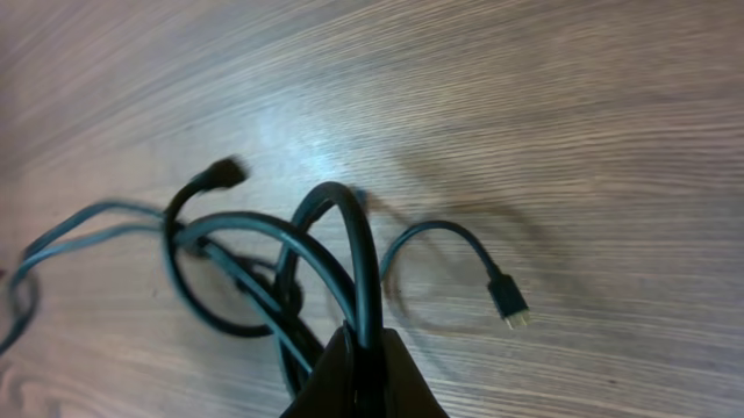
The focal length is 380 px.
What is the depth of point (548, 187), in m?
0.224
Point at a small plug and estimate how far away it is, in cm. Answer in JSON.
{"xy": [513, 308], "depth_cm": 23.2}
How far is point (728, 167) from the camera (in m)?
0.185
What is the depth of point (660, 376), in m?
0.203
